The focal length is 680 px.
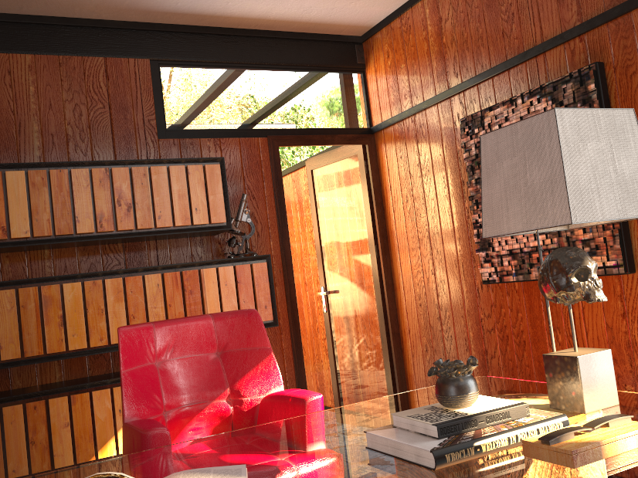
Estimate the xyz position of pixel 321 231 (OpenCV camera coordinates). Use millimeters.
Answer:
(20, -56, 4902)

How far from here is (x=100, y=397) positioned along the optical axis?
10.7ft

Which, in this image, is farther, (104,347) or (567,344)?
(104,347)

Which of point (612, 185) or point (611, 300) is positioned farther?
point (611, 300)

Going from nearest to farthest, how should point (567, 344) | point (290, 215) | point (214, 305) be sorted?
1. point (567, 344)
2. point (214, 305)
3. point (290, 215)

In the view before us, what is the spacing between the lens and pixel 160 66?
389 centimetres

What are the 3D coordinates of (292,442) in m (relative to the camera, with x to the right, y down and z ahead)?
(-0.07, 0.52, 1.76)

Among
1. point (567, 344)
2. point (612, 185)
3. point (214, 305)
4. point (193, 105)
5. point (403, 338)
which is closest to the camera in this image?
point (612, 185)

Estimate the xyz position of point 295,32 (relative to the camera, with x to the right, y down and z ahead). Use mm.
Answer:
(-146, -1287, 4241)

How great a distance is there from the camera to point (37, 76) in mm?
3585

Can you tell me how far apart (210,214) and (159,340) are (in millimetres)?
1057

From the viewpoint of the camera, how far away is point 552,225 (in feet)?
5.17

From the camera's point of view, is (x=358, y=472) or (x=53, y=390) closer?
(x=358, y=472)

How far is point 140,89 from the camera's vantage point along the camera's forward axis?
3809mm

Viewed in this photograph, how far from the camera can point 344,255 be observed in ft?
15.4

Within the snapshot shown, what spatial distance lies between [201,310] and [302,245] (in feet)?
7.06

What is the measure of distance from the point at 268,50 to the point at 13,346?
221cm

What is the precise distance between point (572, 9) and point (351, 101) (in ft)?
5.79

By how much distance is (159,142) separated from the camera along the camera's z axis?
12.6 ft

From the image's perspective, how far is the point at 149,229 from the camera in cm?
346

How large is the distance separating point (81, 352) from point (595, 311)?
92.3 inches

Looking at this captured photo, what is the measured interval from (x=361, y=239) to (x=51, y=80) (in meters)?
2.09

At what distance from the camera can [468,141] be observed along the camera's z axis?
3.49 m
